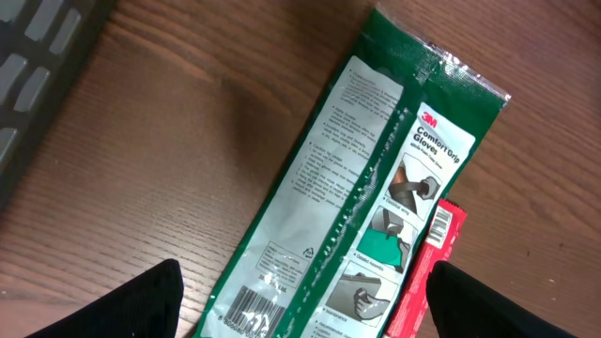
**Question:** Suppose a robot must pull the green glove package at (408, 108), not push it, so it ends up further off-centre in the image. Which side of the green glove package at (408, 108) should the gripper hold, right or left?
**Answer:** right

**Question:** If the red packet at (449, 216) must leave the photo by the nearest side, which way does it travel, left or right?
**Answer:** right

**Question:** If you pan a magnifier downward starting at the photo's top edge, which of the red packet at (449, 216) or the green glove package at (408, 108) does it pass over first?
**Answer:** the green glove package

